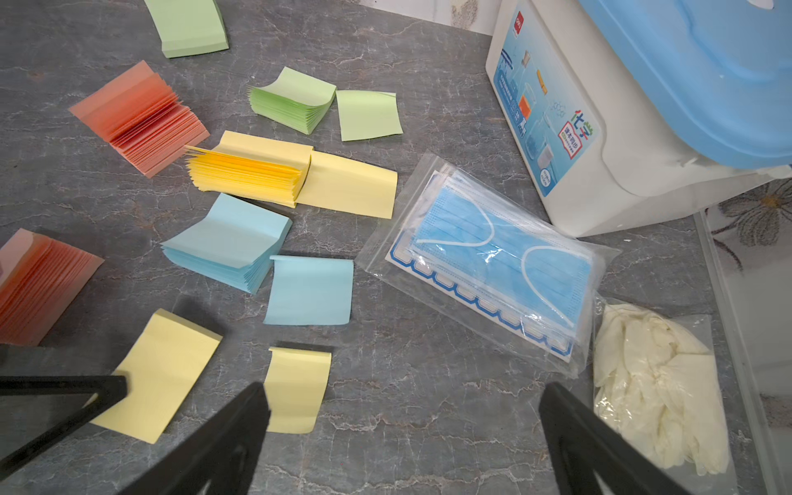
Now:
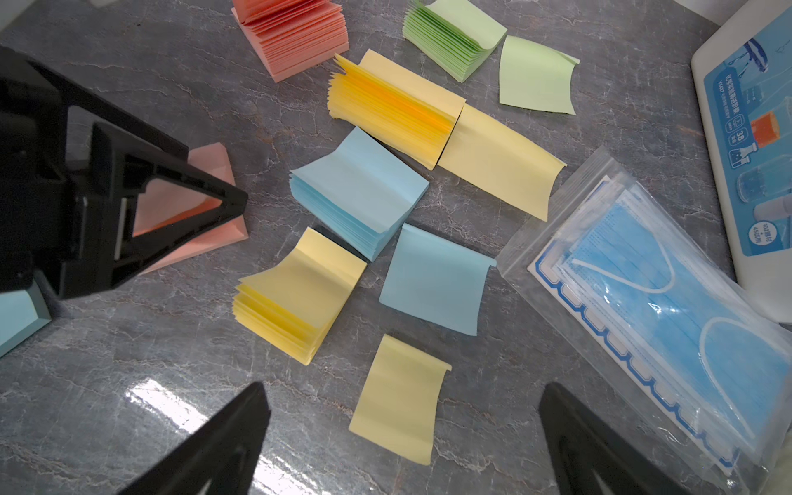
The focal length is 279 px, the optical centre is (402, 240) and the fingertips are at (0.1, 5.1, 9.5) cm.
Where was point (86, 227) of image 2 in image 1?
out of view
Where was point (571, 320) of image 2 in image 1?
[426, 287]
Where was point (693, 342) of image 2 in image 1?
[517, 271]
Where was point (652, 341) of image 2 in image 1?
[487, 281]
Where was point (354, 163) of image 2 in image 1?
[222, 221]
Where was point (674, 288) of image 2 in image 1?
[495, 237]
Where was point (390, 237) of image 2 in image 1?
[266, 270]
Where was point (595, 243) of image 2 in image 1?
[432, 223]
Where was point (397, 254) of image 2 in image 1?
[276, 281]
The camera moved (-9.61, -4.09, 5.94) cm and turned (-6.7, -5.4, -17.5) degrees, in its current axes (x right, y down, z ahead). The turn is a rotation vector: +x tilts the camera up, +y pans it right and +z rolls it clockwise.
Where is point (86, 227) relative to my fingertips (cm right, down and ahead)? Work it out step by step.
Same point in image 1: out of view, so can't triangulate
Estimated depth ≈ 11.8 cm
Right of the camera = (x - centre x) · depth / focal length = (86 - 402) · 11.8 / 279 = -13.4 cm
Down from the camera = (y - centre y) · depth / focal length = (227 - 240) · 11.8 / 279 = -0.5 cm
Offset = (right, down, depth) - fingertips = (-13.4, -0.5, 11.8) - (0.1, 5.1, 9.5) = (-13.5, -5.6, 2.3) cm
Between the fingers? no
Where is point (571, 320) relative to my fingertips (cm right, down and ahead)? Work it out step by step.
Same point in image 1: (426, 287)
Lens distortion: small
Corrected for the turn = (426, 287) rotated by (6.7, 5.4, 17.5) degrees = (442, 264)
Parallax in x = 442 - 571 = -129 px
Pixels from centre = 442 - 402 = 40 px
Depth = (focal length · move right - pixels from centre · move ahead) / parallax = (279 · (-9.61) - 40 · 5.94) / (-129) = (-2681.19 - 237.6) / (-129) = -2918.79 / (-129) = 22.6 cm
Right of the camera ≈ 13.6 cm
Down from the camera ≈ 6.0 cm
Offset = (right, down, depth) - fingertips = (13.6, 6.0, 22.6) - (0.1, 5.1, 9.5) = (13.5, 0.9, 13.1) cm
Between the fingers? no
